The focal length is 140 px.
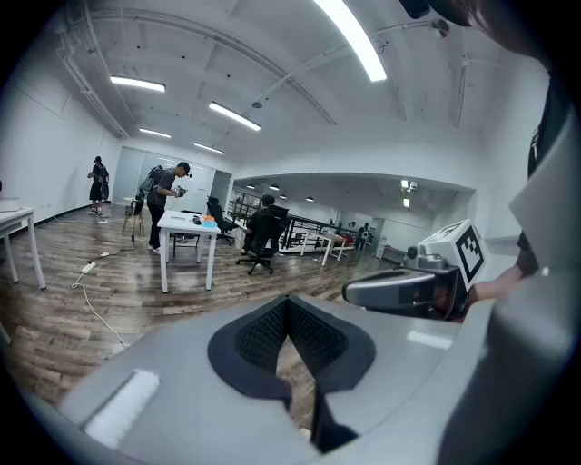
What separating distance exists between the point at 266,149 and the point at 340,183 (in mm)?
3124

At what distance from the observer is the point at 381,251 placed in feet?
16.149

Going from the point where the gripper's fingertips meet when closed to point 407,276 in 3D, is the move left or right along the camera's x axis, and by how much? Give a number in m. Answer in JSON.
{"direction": "right", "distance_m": 0.128}

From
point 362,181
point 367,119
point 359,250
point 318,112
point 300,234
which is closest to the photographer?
point 367,119

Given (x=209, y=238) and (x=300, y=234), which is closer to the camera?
(x=209, y=238)

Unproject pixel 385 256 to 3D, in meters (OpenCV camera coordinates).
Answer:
(4.230, 1.182, 5.066)

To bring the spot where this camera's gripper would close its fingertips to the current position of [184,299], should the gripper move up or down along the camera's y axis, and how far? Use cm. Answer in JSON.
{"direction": "down", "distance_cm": 69.7}

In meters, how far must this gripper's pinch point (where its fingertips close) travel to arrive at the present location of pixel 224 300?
1.638

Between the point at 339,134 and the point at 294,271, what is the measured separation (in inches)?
122.89

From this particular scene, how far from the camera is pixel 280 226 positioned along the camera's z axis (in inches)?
88.35

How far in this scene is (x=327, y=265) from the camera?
3453mm

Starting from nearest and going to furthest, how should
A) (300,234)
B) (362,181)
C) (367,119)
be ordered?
(367,119) < (300,234) < (362,181)

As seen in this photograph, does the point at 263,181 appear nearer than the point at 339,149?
No

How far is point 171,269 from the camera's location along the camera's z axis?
60.46 inches

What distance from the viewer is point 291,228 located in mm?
3688

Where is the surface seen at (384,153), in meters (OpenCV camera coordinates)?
(1.731, -1.346, 1.936)

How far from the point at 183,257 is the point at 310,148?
3658mm

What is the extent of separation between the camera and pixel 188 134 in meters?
4.011

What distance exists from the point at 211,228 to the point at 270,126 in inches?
156.21

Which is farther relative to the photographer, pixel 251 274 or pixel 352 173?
pixel 352 173

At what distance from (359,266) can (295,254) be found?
7.219 ft

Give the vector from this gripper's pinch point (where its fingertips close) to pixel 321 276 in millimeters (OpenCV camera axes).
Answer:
(721, 931, 2586)

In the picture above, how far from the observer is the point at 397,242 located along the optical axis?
4740 mm

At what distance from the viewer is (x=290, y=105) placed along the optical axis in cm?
264.5

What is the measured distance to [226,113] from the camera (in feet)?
7.204

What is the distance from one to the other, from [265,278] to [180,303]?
1.273 meters

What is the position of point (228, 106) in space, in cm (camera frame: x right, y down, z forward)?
(-161.6, -340.9, 288.0)
